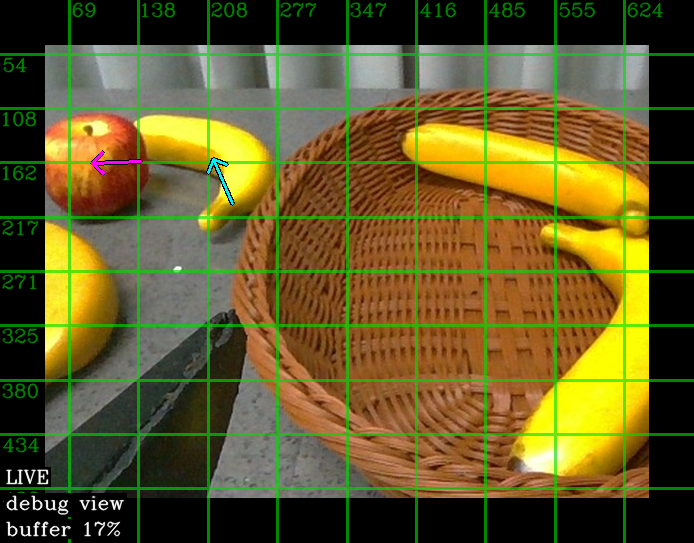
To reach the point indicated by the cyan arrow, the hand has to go left.
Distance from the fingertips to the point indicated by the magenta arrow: 37.8 centimeters.
